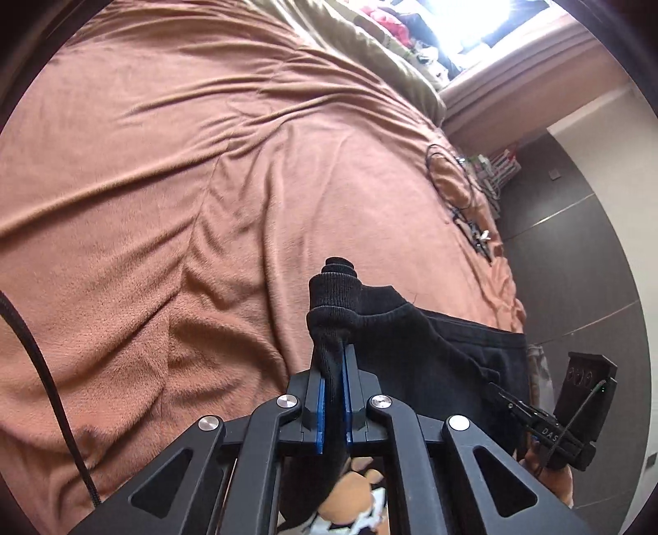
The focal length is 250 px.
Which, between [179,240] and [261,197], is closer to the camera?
[179,240]

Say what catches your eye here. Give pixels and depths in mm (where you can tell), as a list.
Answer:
- olive-beige duvet (383,54)
- brown bed cover (164,205): 138 mm
- small black garment (415,354): 161 mm
- dark wall panel (576,266)

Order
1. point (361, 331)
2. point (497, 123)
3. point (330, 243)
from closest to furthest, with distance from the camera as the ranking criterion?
point (361, 331)
point (330, 243)
point (497, 123)

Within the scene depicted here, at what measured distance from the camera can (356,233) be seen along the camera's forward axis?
0.808 feet

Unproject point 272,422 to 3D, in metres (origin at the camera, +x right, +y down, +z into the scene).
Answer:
(-0.017, 0.041, 0.066)

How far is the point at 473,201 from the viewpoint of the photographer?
554mm

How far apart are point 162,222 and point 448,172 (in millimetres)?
581

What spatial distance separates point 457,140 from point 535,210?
680mm

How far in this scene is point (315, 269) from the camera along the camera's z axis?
19.5 cm

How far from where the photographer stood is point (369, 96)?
0.383m

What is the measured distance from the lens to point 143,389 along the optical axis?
93 millimetres

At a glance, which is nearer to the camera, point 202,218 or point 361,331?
point 361,331

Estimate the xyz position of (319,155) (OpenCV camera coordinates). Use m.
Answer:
(-0.012, -0.146, 0.260)

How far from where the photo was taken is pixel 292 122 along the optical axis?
0.256 meters

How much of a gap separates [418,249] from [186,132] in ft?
0.981

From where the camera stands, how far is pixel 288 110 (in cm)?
25.9

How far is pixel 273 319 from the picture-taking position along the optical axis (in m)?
0.160

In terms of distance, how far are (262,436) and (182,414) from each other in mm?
76
